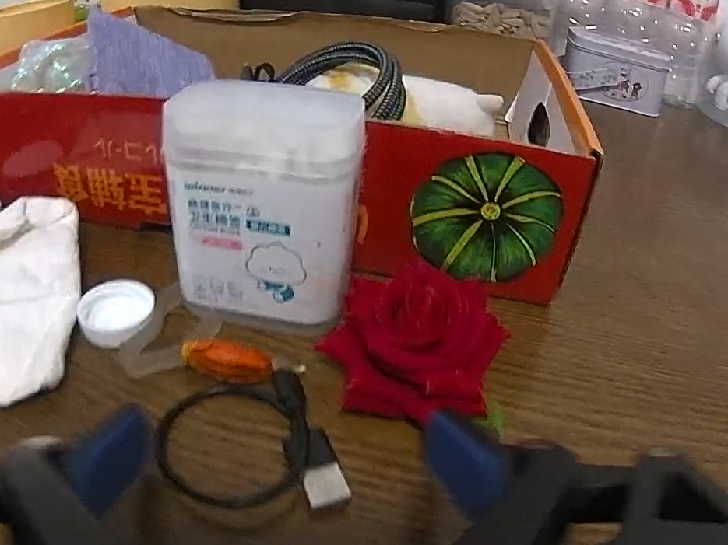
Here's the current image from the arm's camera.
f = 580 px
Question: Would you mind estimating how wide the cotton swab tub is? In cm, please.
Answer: 6.3 cm

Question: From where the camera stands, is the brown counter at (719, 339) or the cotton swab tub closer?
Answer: the cotton swab tub

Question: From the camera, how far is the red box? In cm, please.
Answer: 21.0 cm

